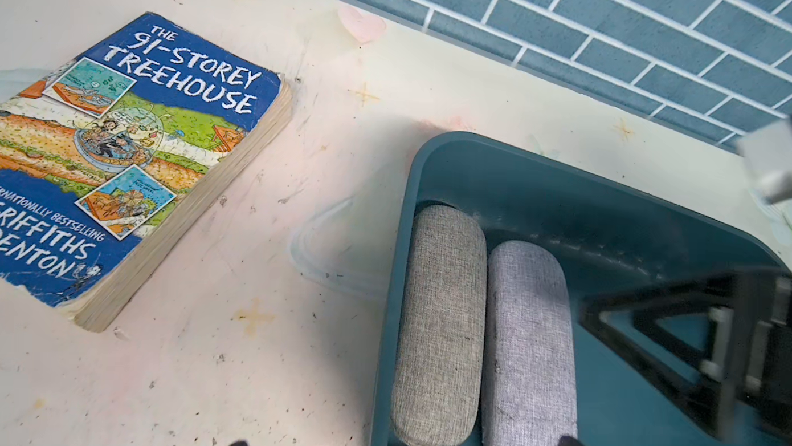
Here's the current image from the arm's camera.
Input: Reading the photo left to right like a line of English text, do you come to the book after or before the photo's centre?
Output: Before.
Input: Seen from the camera, would moving leftward make the gripper's sideways miss of the book worse?
Output: No.
